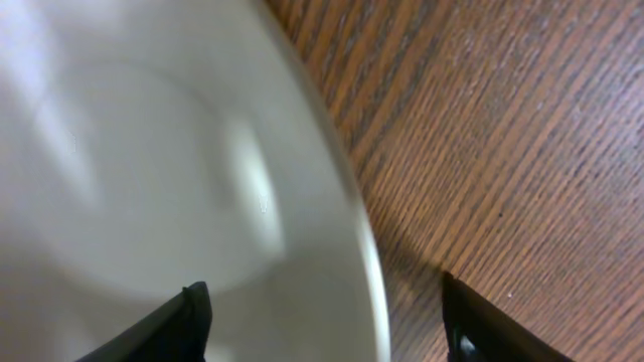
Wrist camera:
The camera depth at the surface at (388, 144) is 89 mm.
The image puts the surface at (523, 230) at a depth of 84 mm.
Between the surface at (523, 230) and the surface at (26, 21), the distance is 168 mm.
